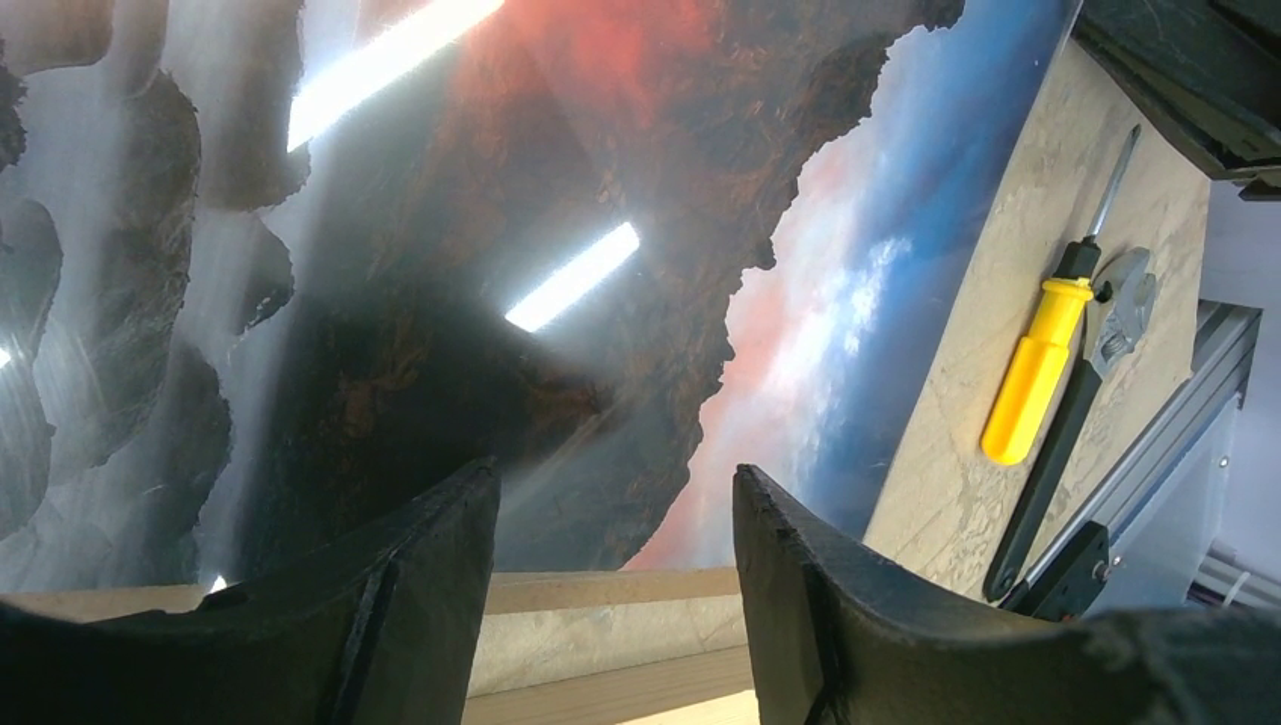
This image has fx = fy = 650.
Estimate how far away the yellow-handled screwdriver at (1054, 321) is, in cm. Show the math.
True size ≈ 15.4 cm
Edges: (998, 463), (1131, 130)
Size in pixels = √((1131 - 998)² + (463 - 130)²) = 359 px
Depth = focal length · true size / size in pixels = 650 · 15.4 / 359 = 27.9 cm
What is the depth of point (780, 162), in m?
0.17
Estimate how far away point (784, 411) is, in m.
0.20
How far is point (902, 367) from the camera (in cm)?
22.9
